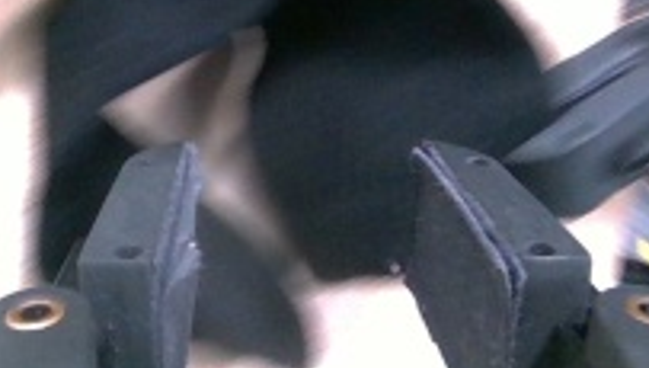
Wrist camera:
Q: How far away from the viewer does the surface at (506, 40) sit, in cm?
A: 15.5 centimeters
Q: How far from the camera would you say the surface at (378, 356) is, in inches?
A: 7.2 inches
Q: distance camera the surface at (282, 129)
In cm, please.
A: 17.2 centimeters
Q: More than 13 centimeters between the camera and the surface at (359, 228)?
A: Yes
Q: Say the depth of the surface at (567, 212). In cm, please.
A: 14.9 centimeters
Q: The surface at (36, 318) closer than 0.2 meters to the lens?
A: Yes
